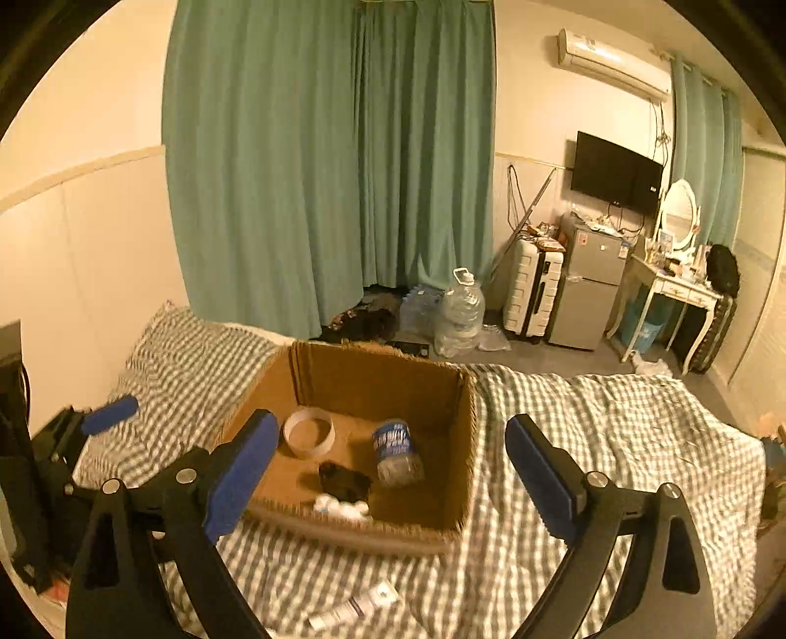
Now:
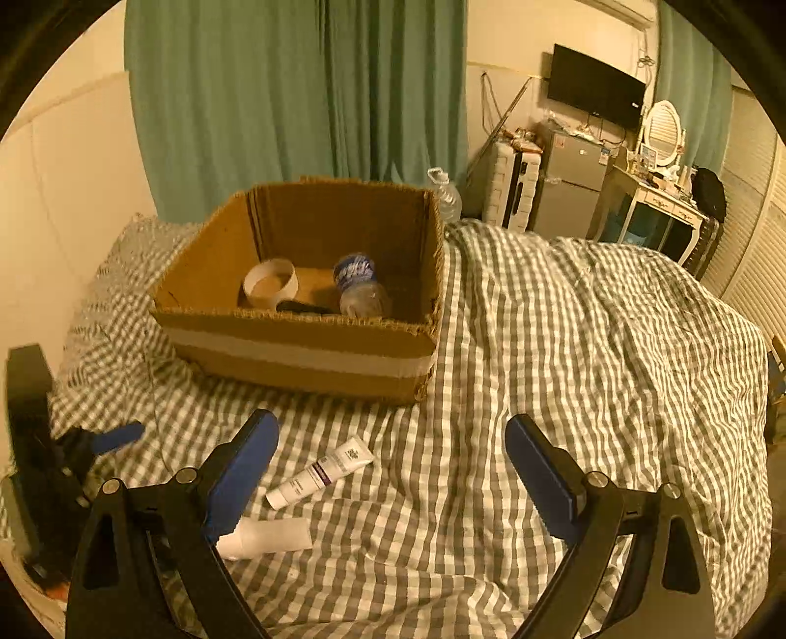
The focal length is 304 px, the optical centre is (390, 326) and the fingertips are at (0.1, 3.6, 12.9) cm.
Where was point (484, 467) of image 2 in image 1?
[488, 608]
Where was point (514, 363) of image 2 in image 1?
[523, 520]
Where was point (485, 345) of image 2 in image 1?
[500, 508]
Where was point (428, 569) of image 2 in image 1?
out of view
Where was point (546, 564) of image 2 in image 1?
out of view
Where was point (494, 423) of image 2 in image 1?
[500, 575]
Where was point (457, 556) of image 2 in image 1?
out of view
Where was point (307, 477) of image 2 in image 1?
[344, 609]
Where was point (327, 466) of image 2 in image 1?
[360, 601]
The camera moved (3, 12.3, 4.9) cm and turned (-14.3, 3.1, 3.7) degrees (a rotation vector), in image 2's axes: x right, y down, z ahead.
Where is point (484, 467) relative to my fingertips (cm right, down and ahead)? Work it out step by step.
Same point in image 1: (488, 608)
Lens distortion: too large to triangulate
Depth ≈ 25.0 cm
Right of the camera ≈ 8.7 cm
Down from the camera ≈ 13.0 cm
Offset = (right, down, depth) − fingertips = (8.7, 13.0, 25.0) − (0.1, 3.6, 12.9) = (8.6, 9.4, 12.1) cm
Would closing now pinch that exact spot? no
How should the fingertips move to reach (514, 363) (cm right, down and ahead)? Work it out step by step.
Same point in image 1: (523, 520)
Lens distortion: too large to triangulate
Depth ≈ 34.1 cm
Right of the camera ≈ 14.8 cm
Down from the camera ≈ 4.3 cm
Offset = (right, down, depth) − fingertips = (14.8, 4.3, 34.1) − (0.1, 3.6, 12.9) = (14.7, 0.7, 21.2) cm
Would closing now pinch that exact spot? no
